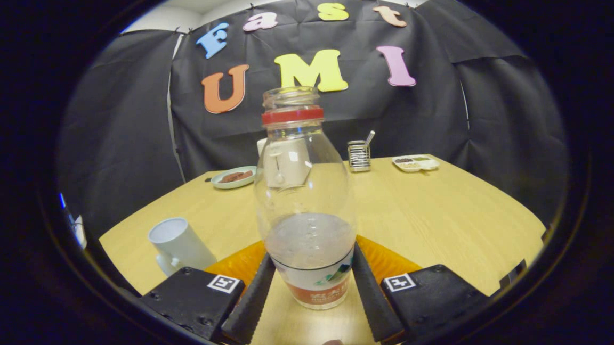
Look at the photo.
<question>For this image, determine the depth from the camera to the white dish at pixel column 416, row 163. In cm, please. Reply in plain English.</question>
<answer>Seen from the camera, the white dish at pixel column 416, row 163 lies at a depth of 50.6 centimetres.</answer>
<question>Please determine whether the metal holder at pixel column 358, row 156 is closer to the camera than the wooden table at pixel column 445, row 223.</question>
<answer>nope</answer>
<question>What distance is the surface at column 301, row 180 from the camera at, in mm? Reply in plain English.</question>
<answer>Looking through the camera, the surface at column 301, row 180 is about 89 millimetres away.</answer>
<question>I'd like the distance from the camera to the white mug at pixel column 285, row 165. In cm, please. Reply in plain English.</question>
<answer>The estimated depth of the white mug at pixel column 285, row 165 from the camera is 8.9 centimetres.</answer>
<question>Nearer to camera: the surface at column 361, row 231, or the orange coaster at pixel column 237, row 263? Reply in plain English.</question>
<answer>In this photo, of the surface at column 361, row 231 and the orange coaster at pixel column 237, row 263, the one closer to the camera is the orange coaster at pixel column 237, row 263.</answer>
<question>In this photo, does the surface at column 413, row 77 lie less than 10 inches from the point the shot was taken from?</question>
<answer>nope</answer>
